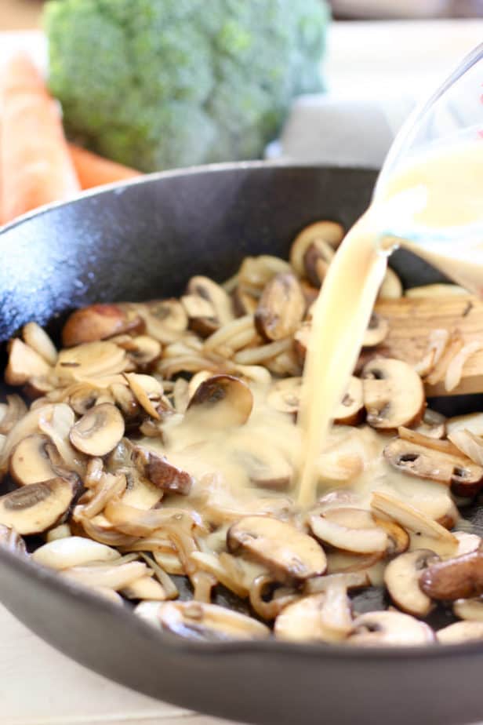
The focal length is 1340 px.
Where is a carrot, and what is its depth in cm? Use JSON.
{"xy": [98, 169], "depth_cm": 78.5}
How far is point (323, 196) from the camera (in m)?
0.669
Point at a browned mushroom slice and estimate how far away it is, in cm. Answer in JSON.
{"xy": [205, 621], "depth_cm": 46.9}
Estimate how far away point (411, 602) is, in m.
0.495
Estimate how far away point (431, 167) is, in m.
0.551
